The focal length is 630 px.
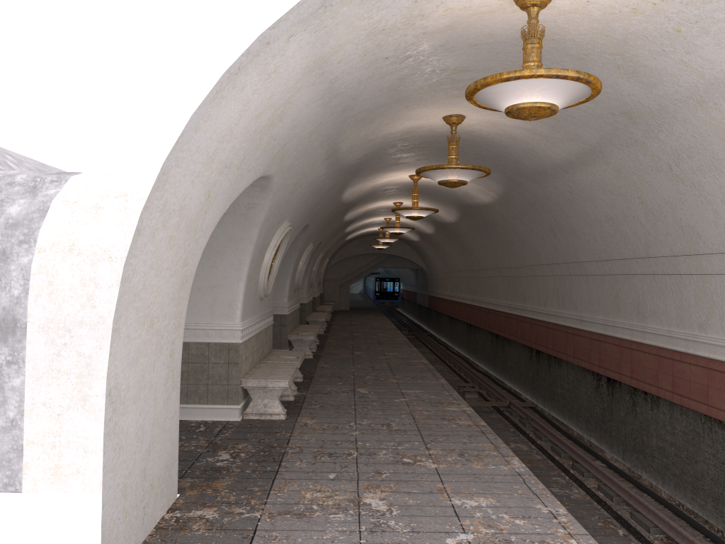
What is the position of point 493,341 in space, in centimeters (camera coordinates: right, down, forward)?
(390, 206, 1877)

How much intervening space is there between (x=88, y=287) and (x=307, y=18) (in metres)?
2.90

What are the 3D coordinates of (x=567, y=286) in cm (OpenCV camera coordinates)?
(391, 28, 1199)

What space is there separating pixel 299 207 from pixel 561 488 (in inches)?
223

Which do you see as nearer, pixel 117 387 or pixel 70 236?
pixel 117 387

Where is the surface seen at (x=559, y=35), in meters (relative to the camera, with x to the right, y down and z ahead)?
(1.73, -2.08, 5.52)

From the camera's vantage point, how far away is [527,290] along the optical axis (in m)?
14.7

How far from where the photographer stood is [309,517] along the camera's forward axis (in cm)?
476

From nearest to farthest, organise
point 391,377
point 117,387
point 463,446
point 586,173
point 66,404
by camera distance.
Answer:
point 117,387 < point 66,404 < point 463,446 < point 586,173 < point 391,377

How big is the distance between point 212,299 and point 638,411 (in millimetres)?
6392

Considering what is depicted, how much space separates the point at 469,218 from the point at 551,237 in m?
4.73

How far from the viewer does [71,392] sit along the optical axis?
5.17 meters

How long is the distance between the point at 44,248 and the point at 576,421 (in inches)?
387

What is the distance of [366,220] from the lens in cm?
2263

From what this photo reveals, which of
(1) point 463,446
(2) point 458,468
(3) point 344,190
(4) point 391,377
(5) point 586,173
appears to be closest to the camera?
(2) point 458,468

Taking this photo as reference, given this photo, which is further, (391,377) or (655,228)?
(391,377)

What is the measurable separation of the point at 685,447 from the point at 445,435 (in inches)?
128

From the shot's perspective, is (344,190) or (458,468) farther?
(344,190)

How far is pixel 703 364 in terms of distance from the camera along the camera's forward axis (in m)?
7.48

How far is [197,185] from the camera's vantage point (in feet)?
14.4

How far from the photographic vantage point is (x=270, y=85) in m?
4.36

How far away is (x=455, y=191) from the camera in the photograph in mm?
14421

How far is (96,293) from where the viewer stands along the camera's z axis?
17.1ft
